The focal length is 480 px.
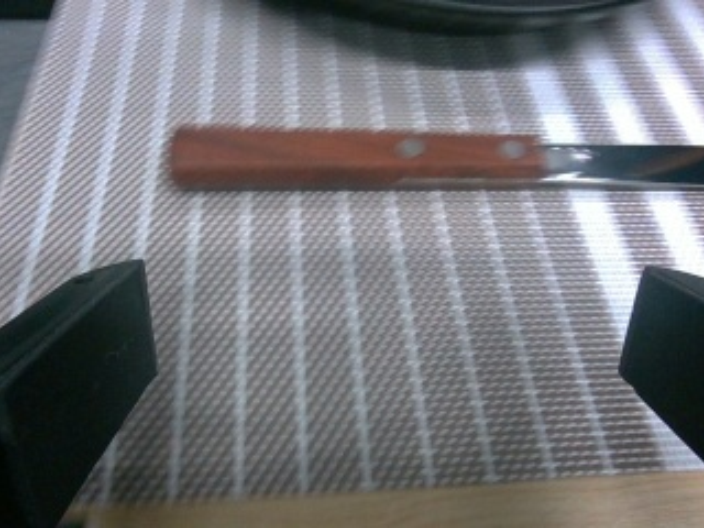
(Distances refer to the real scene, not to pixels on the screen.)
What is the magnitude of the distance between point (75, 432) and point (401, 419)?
62mm

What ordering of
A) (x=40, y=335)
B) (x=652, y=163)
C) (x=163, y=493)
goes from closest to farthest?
(x=40, y=335) → (x=163, y=493) → (x=652, y=163)

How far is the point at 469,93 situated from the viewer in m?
0.152

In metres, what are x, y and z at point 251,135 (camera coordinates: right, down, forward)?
(-0.027, -0.034, 0.126)

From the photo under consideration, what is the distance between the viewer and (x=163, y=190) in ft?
0.412

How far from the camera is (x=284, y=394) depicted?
10.2cm

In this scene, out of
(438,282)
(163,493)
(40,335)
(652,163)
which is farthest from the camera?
(652,163)

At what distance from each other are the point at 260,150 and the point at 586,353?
0.094 m

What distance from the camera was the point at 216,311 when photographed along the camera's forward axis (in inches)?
4.35

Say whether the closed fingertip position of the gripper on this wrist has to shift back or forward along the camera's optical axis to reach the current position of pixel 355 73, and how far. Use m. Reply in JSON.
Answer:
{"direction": "forward", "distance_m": 0.039}

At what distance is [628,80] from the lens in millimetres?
161

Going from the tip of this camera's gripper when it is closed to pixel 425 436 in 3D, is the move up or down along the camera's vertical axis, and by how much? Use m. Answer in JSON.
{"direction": "down", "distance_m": 0.029}

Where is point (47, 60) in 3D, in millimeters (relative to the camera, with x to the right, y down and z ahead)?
(-95, -63, 145)

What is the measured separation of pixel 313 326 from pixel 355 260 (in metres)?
0.020

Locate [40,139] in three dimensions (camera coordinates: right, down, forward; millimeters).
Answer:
(-87, -35, 131)

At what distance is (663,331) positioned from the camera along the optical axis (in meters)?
0.081

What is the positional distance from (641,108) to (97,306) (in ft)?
0.543

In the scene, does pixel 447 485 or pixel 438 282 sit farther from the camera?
pixel 438 282

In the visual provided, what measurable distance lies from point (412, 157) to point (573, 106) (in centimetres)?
6.3

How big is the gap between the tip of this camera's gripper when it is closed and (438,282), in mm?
15

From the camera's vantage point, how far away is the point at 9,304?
0.352 ft

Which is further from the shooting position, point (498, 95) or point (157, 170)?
point (498, 95)

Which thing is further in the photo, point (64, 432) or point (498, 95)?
point (498, 95)

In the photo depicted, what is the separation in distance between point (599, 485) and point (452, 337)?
0.042 metres

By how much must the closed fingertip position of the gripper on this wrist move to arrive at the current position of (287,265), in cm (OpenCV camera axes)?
(-2.3, -0.7, 0.4)

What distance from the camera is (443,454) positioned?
3.90 inches

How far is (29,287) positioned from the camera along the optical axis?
0.360ft
